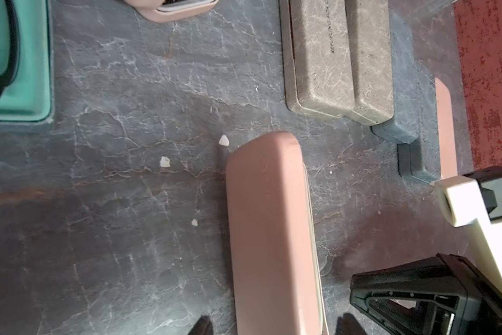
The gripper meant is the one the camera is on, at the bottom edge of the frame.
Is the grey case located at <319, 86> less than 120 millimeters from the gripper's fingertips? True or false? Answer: False
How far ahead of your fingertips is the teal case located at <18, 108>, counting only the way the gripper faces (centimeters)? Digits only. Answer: 6.1
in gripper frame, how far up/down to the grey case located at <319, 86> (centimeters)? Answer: up: 5.3
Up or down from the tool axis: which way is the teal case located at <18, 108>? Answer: up
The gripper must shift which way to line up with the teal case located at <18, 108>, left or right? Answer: left
